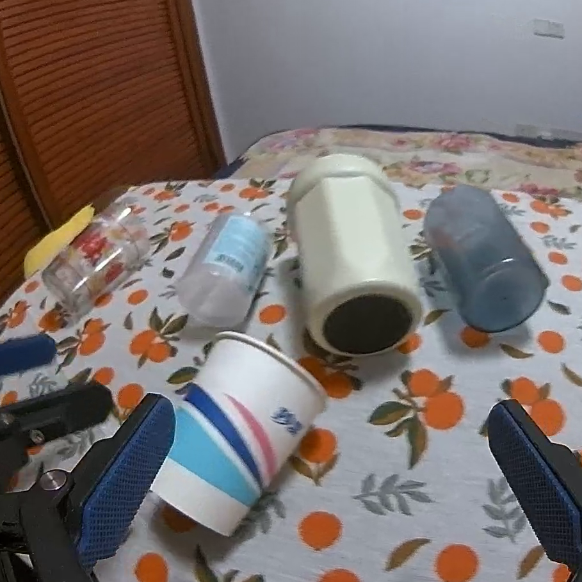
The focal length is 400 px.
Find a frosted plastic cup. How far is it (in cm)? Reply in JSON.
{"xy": [227, 273], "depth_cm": 25.9}
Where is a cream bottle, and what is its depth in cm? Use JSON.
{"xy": [352, 260], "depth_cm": 21.8}
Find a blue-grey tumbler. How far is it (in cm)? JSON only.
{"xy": [483, 263], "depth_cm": 22.9}
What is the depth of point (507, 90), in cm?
174.8
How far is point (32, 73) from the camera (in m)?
0.60
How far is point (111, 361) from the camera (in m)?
0.27
